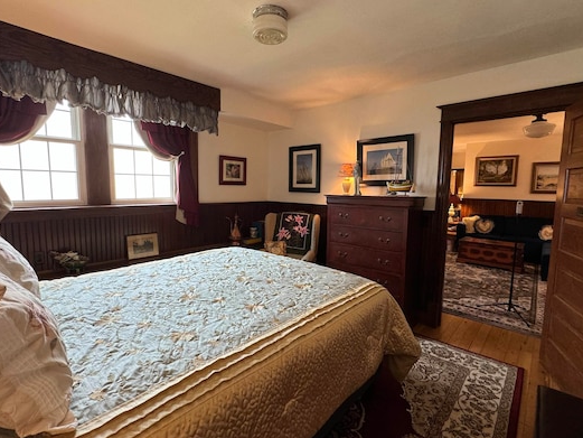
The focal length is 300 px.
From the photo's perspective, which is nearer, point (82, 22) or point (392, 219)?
point (82, 22)

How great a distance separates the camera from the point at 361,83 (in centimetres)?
312

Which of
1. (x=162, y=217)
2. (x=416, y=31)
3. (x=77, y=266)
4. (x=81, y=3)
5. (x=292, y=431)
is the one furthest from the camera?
(x=162, y=217)

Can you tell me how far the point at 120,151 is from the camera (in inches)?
120

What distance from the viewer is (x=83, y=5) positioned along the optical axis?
68.8 inches

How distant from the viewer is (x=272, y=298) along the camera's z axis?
5.37 ft

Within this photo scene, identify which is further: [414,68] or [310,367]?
[414,68]

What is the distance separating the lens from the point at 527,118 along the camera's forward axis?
456 cm

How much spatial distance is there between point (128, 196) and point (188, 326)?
7.72 feet

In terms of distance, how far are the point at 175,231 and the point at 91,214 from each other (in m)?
0.89

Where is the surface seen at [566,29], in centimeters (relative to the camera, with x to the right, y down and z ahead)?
(186, -128, 210)

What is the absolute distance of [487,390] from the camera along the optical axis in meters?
2.12

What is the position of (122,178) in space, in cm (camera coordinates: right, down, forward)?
(-178, -42, 308)

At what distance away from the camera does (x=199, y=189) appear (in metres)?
3.67

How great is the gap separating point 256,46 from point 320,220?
224cm

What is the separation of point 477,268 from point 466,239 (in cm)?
55

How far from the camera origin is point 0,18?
6.13ft

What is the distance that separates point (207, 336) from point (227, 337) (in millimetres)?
84

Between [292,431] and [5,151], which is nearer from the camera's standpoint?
[292,431]

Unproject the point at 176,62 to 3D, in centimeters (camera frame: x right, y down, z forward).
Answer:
(-102, -138, 259)

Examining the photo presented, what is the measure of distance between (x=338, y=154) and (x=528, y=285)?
3373mm

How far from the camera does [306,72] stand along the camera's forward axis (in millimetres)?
2809

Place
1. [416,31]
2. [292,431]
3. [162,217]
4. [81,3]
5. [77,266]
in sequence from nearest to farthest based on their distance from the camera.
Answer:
[292,431] → [81,3] → [416,31] → [77,266] → [162,217]
